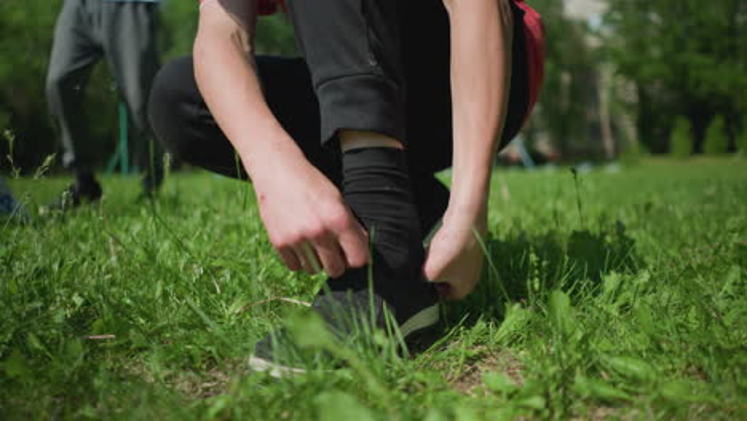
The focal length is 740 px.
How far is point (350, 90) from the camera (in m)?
0.808
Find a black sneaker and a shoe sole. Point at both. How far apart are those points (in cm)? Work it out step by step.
Black sneaker: pixel (350, 324), depth ≈ 76.0 cm
Shoe sole: pixel (404, 329), depth ≈ 82.6 cm
Difference in the image plane ≈ 6.0 cm
Depth difference = 82.6 - 76.0 = 6.6 cm
Distance = sqrt(difference in the image plane^2 + depth difference^2) = sqrt(6.0^2 + 6.6^2) = 8.9 cm
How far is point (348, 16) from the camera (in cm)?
83.5
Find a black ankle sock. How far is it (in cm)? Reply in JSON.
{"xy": [383, 222], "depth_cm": 81.5}
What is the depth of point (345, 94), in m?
0.807
